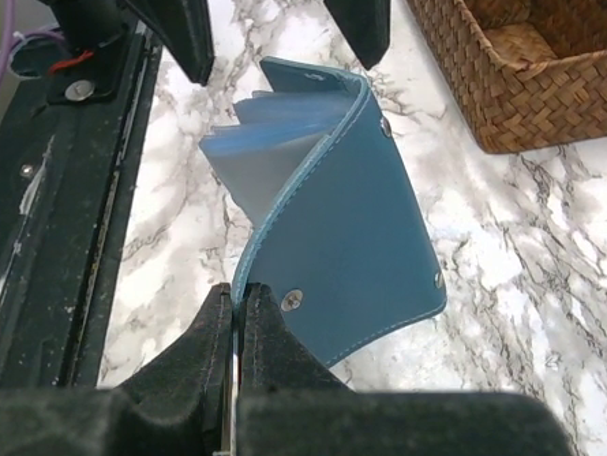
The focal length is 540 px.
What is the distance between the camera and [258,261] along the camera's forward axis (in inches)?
5.53

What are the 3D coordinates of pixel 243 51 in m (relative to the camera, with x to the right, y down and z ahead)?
(-0.059, -0.174, 0.523)

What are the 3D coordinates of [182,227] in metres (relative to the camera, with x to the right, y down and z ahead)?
(-0.092, 0.000, 0.400)

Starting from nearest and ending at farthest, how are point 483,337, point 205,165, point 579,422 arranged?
point 579,422 → point 483,337 → point 205,165

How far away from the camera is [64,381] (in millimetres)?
338

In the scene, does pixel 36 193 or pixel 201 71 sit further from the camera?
pixel 36 193

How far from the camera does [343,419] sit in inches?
1.29

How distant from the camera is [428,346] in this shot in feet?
1.07

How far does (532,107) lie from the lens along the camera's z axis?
0.37 m

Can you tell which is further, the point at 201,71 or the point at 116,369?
the point at 116,369

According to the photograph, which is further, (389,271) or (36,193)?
(36,193)

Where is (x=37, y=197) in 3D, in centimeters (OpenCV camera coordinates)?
(-22.4, -2.6, 43.4)

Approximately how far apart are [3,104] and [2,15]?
0.603 ft

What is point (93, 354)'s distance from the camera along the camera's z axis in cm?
34.6

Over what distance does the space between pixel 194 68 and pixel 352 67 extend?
319 millimetres

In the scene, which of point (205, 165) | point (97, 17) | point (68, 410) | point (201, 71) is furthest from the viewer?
point (97, 17)

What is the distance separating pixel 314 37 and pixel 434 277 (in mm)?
383

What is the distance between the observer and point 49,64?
21.42 inches

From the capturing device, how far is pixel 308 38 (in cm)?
52.2

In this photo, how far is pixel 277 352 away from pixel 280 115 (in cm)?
10.9

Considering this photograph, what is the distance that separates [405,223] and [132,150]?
34.2cm

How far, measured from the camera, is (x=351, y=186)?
0.16 meters

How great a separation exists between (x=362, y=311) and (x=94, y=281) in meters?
0.27
